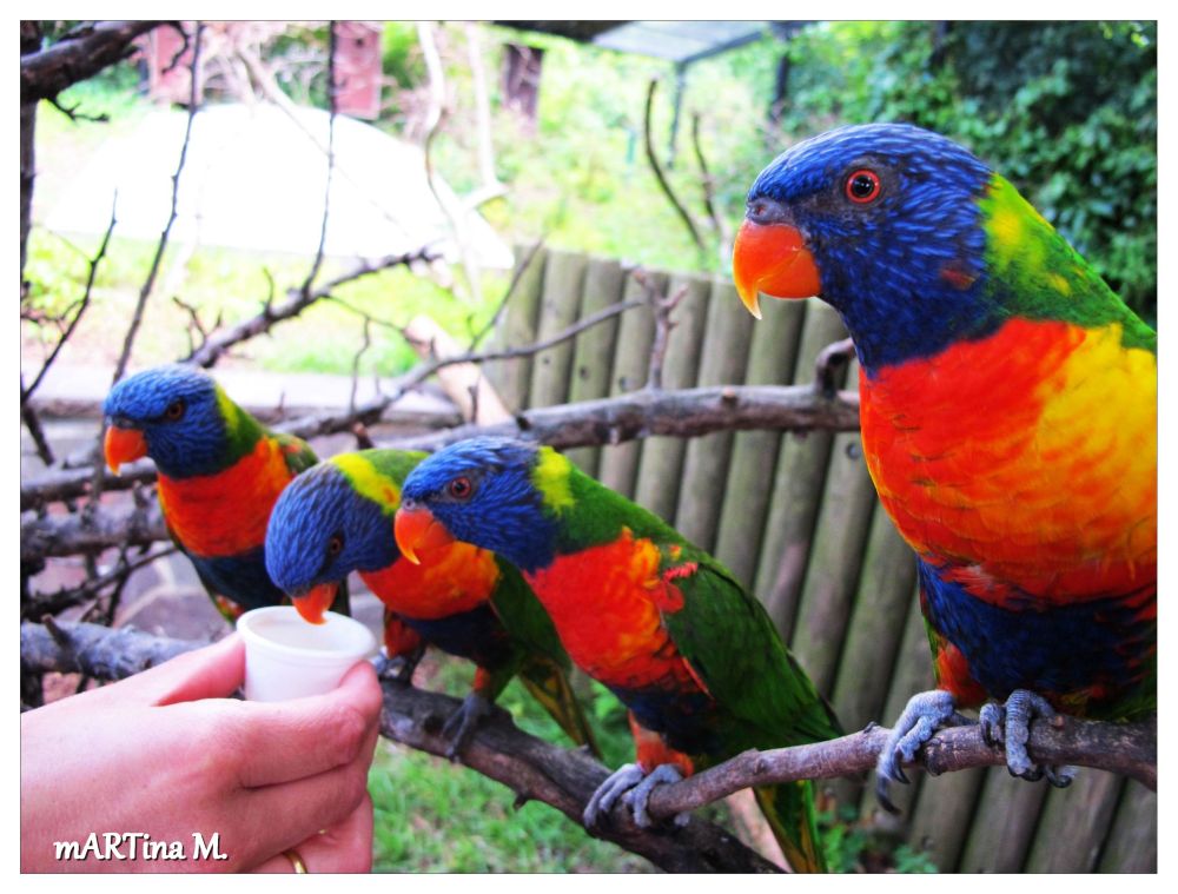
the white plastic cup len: 4 cm
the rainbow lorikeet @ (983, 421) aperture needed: 8 cm
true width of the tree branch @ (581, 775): 3 cm
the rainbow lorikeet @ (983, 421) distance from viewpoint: 31 cm
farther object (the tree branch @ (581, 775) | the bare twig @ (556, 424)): the bare twig
